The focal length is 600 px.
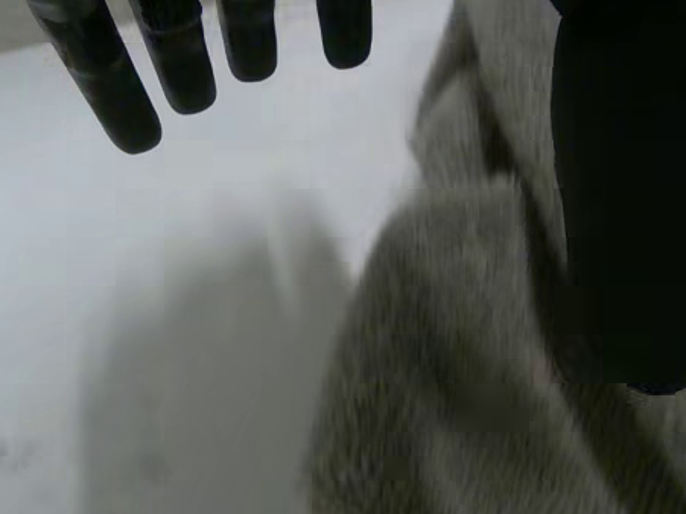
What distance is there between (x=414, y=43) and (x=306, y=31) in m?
0.12

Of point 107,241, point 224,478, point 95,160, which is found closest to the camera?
point 224,478

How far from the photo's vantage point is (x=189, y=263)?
23.3 cm

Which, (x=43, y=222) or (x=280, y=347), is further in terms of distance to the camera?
(x=43, y=222)

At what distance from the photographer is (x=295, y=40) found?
1.577ft

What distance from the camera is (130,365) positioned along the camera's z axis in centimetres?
19.1

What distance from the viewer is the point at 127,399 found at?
17.9 cm

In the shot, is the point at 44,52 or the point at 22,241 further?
the point at 44,52

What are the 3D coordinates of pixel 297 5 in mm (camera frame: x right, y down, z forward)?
(-44, -247, 589)

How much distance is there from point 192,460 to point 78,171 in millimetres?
226

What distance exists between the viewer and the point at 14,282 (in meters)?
0.25

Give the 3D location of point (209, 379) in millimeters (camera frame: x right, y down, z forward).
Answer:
(-40, 37, 179)

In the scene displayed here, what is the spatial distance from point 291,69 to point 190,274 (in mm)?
237

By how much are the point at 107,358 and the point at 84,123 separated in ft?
0.81

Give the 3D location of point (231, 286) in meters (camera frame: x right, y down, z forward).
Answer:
(-0.040, 0.011, 0.216)

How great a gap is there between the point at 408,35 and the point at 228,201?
0.785ft

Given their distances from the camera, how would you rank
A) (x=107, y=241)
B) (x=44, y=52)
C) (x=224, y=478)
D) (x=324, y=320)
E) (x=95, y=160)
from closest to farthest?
1. (x=224, y=478)
2. (x=324, y=320)
3. (x=107, y=241)
4. (x=95, y=160)
5. (x=44, y=52)

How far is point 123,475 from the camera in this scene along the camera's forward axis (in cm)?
15.6

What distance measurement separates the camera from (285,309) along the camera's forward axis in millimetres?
200

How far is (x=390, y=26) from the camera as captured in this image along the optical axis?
1.551 ft

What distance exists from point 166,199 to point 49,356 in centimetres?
10.3

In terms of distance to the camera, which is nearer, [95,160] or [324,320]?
[324,320]

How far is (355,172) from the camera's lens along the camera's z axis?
27.4 centimetres
